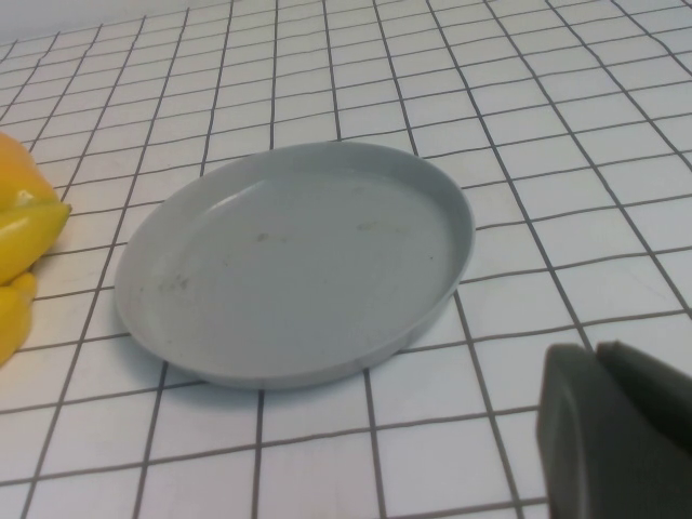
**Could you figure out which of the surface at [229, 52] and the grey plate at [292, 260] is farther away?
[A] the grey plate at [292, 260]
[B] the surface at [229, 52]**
[B]

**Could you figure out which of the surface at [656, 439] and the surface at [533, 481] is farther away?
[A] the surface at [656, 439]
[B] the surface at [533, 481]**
[B]

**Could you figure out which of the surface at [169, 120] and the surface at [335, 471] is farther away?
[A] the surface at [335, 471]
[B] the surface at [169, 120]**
[B]

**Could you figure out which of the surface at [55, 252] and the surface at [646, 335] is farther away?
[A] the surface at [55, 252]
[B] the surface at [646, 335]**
[A]

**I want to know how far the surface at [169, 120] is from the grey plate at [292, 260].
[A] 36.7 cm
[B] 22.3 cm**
[B]

